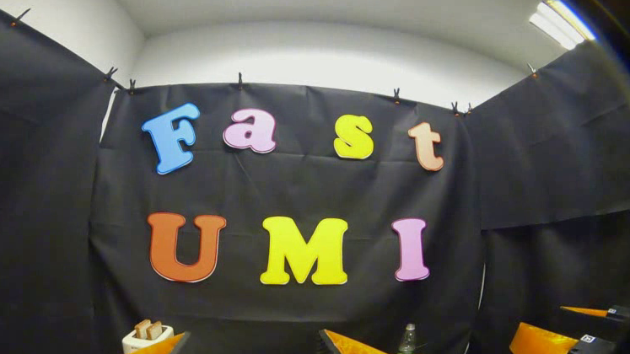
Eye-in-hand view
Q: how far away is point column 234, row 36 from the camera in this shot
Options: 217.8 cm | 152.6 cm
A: 152.6 cm
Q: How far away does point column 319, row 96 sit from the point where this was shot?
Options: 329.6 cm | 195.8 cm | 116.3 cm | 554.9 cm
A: 116.3 cm
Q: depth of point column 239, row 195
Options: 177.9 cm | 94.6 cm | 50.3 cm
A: 94.6 cm
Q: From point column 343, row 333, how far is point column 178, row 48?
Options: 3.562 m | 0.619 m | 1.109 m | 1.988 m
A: 1.988 m
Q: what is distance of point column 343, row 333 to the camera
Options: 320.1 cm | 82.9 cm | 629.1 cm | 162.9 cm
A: 82.9 cm
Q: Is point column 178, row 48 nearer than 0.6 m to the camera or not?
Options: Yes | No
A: No
